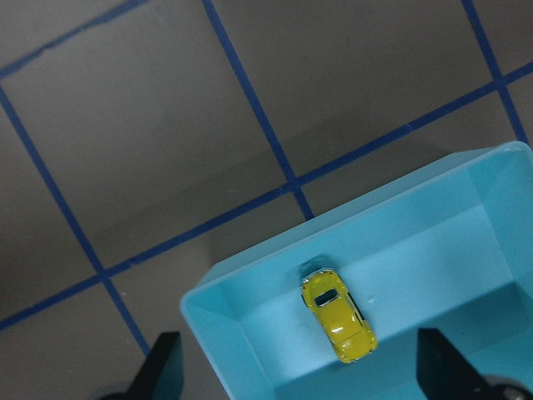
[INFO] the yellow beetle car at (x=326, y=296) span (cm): 10.3
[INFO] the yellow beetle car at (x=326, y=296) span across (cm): 4.1
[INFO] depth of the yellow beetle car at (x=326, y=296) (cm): 40.5
